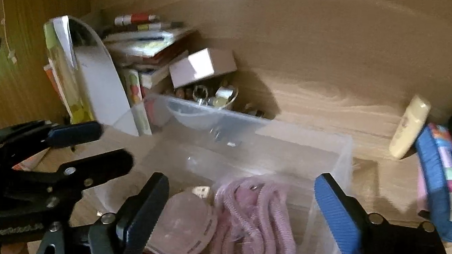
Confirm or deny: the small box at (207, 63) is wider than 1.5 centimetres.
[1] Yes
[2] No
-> 1
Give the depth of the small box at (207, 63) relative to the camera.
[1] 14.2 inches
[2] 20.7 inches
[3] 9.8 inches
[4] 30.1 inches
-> 3
